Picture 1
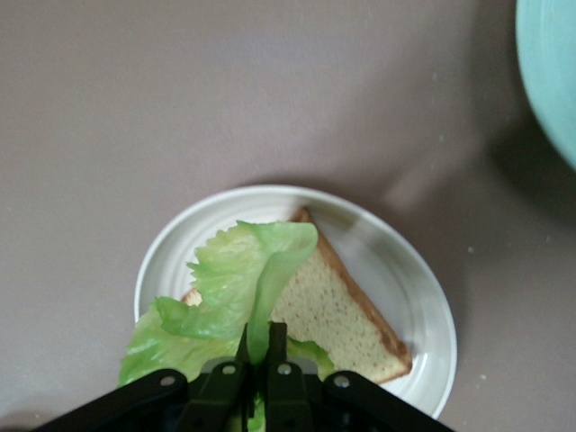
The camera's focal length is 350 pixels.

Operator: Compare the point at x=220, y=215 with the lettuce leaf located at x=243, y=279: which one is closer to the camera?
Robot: the lettuce leaf located at x=243, y=279
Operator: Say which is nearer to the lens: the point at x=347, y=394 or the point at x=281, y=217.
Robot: the point at x=347, y=394
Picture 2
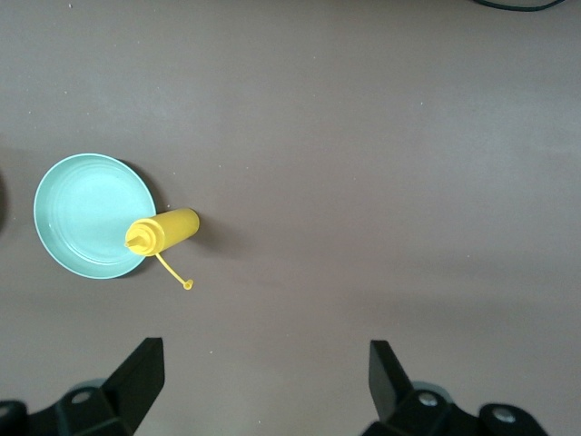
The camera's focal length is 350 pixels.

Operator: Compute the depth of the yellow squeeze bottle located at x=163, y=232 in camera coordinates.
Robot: about 16.2 inches
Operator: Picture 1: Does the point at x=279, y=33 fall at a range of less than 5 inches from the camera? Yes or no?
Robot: no
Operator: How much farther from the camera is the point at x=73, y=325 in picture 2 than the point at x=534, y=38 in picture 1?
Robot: 18.0 inches
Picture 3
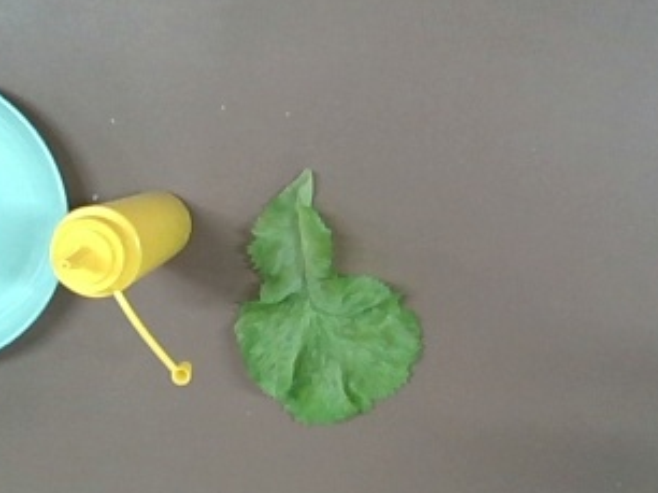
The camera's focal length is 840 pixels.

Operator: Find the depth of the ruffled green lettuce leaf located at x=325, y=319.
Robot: about 22.0 inches
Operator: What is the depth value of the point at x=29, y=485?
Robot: about 23.6 inches
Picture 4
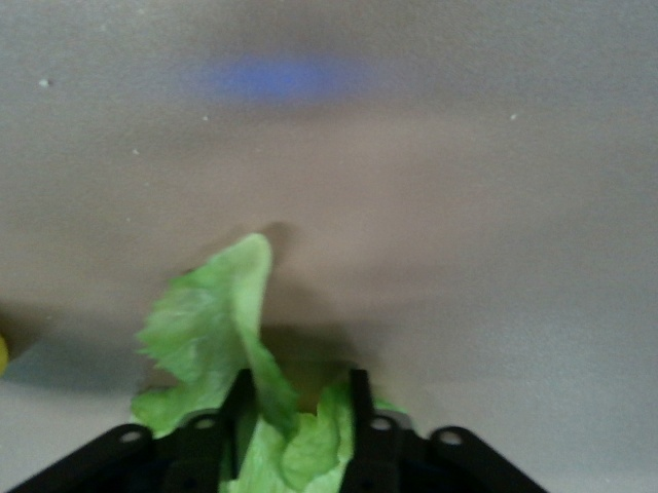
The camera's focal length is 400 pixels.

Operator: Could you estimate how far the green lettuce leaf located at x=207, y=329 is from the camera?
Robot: about 5.2 inches
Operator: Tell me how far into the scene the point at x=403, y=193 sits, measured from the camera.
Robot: about 4.5 inches
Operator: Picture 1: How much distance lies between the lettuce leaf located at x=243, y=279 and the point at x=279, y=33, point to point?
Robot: about 5.3 inches
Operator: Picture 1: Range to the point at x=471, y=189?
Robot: about 7.4 inches
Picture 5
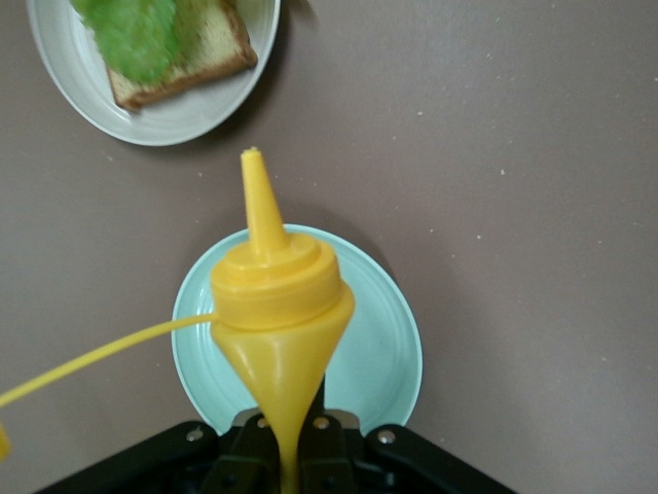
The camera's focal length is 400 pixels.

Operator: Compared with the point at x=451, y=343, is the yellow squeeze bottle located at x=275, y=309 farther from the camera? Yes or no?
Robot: no
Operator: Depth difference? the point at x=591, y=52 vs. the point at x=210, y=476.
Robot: about 6.2 inches
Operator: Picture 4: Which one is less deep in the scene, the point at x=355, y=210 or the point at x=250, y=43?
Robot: the point at x=250, y=43
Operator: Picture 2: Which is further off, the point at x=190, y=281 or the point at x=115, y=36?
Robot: the point at x=115, y=36
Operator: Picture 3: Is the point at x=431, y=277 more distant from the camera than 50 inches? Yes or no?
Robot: no
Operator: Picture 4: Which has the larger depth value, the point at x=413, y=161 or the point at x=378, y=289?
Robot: the point at x=378, y=289
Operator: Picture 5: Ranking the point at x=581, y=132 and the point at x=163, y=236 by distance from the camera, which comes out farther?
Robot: the point at x=163, y=236
